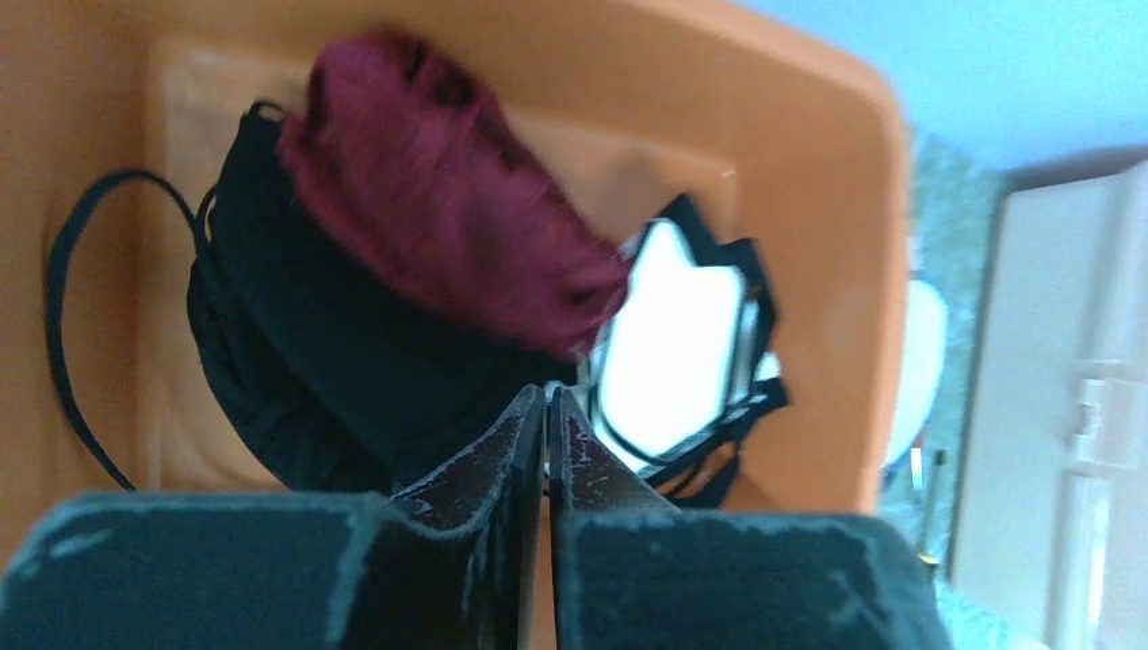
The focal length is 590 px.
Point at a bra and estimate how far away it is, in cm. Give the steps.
Location: (408, 218)
Opposite edges: (313, 66), (591, 344)
Size in the image = √((591 - 313)² + (344 - 66)²) = 393 px
Physical size ≈ 15.1 cm
Depth = focal length × physical size / size in the image = 590 × 15.1 / 393 = 22.7 cm
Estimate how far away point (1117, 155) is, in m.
0.484
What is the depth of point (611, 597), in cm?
3.1
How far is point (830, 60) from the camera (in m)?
0.272
